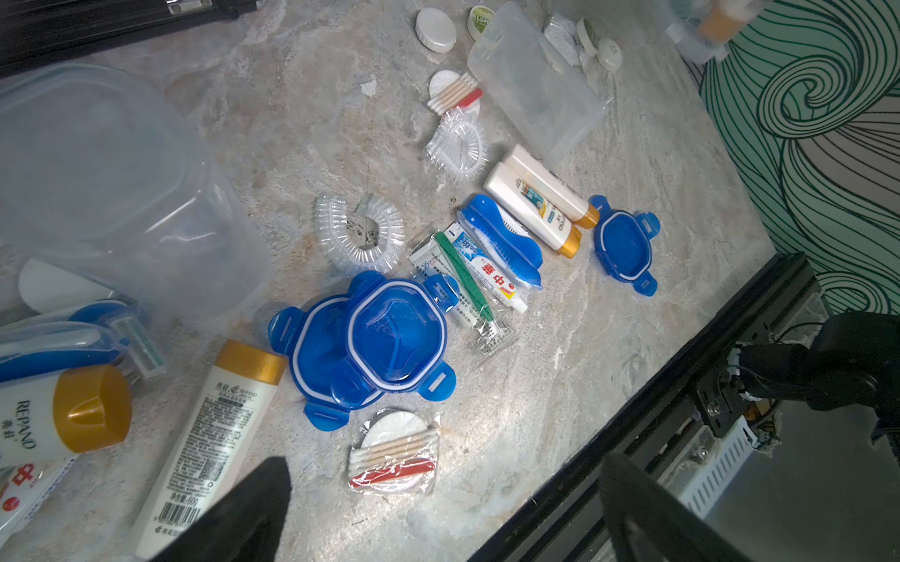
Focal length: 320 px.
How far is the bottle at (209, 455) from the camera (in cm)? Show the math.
True size ≈ 4.1 cm
Opposite edges: (176, 439), (238, 470)
Size in the image = √((238 - 176)² + (470 - 439)²) = 69 px
Depth = focal length × true size / size in the image = 320 × 4.1 / 69 = 19.0 cm
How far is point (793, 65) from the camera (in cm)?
49.5
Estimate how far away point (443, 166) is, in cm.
31.1
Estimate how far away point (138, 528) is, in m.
0.184
